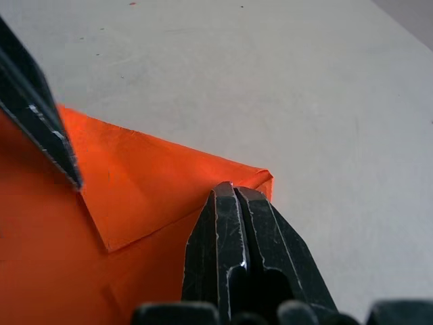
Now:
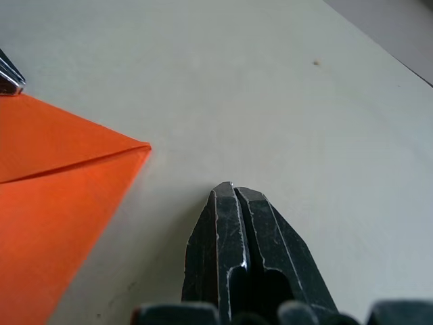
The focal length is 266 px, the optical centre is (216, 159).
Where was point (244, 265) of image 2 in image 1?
on the gripper
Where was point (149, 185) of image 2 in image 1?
hidden
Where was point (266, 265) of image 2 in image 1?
on the gripper
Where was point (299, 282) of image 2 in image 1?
on the gripper
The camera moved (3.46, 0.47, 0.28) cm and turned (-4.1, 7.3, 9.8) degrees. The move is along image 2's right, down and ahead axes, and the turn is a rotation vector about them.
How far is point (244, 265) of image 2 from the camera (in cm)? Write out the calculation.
In image 1: it moves with the camera, so can't triangulate
Depth by eye ~ 5.8 cm
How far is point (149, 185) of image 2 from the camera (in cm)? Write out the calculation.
In image 1: hidden, so can't triangulate
Depth by eye ~ 9.9 cm
